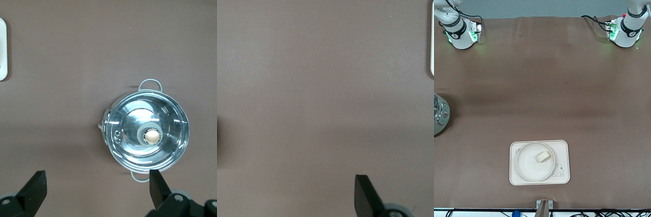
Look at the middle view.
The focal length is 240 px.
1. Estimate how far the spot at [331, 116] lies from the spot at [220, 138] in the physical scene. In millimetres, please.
296 millimetres
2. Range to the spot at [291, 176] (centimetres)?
65.1 centimetres
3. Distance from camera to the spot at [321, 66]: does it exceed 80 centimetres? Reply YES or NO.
NO
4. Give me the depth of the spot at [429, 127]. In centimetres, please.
67.7 centimetres
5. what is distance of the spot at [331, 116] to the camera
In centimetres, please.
64.3 centimetres
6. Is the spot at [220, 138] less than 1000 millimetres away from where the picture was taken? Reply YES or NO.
YES
